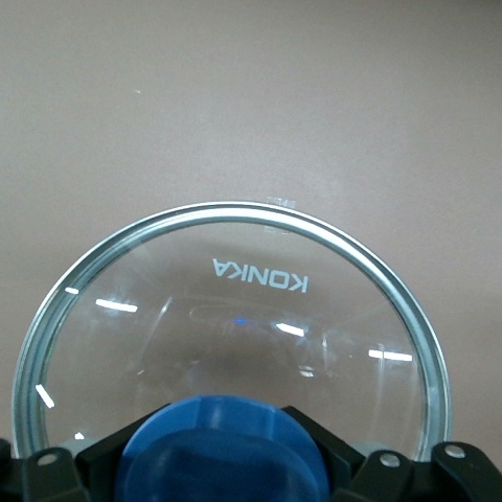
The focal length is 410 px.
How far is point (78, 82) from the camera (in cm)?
33.9
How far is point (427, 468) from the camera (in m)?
0.103
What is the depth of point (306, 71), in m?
0.342
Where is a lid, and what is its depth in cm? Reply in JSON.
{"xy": [227, 324], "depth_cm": 37.3}
